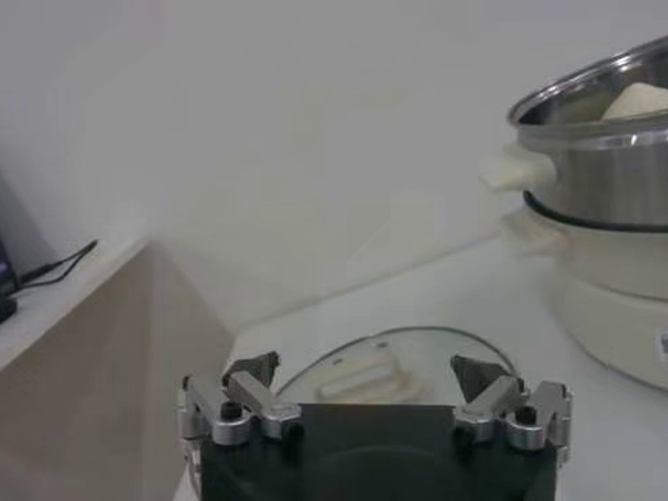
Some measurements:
**How far is the spot at (82, 199) away from the spot at (215, 23) (cm)? A rough figure will do.**
about 32 cm

**Estimate how far from the lens the spot at (285, 434) is. Report lengths in cm. A rough figure will do.**
about 15 cm

**Find the distance between the spot at (94, 184) and the camera. Report lengths in cm. A rough figure will do.**
about 67 cm

**What's the z-distance of the spot at (215, 23) from the camera (cm)? A rough figure will do.**
about 59 cm

**Depth estimate for the spot at (338, 285), please. Report lengths in cm. A rough figure will do.**
about 71 cm

